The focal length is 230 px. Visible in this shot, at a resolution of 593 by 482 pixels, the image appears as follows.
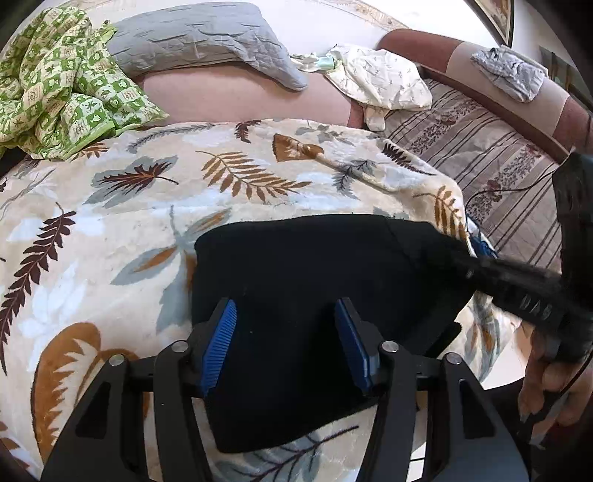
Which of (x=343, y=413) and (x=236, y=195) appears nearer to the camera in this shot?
(x=343, y=413)

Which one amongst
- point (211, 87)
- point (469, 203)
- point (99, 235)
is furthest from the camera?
point (211, 87)

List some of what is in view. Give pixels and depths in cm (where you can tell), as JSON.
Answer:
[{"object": "black pants", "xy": [296, 274], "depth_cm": 15.0}, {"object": "leaf-print blanket", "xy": [111, 222], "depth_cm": 21.0}, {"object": "cream cloth", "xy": [377, 81], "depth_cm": 55.7}, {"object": "green patterned cloth", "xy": [55, 92]}, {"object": "striped sofa cover", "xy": [500, 167]}, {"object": "grey pillow", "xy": [200, 40]}]

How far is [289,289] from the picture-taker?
0.14 metres

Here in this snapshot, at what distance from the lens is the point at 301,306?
13.6 cm

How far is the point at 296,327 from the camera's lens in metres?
0.13

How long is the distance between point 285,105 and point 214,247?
22.32 inches

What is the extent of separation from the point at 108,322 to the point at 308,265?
169 mm

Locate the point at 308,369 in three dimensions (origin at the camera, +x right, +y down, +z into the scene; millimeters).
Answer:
(13, 70, 112)

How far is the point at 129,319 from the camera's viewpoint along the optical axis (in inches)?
5.73

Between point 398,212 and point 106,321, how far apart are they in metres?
0.42

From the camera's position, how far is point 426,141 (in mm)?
514

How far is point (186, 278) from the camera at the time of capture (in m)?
0.19

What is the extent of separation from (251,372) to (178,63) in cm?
65.2

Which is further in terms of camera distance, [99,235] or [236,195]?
[236,195]

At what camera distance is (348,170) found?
40.6 cm

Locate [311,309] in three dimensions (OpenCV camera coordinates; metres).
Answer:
(0.016, 0.040, 0.134)

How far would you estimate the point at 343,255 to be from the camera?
0.526ft
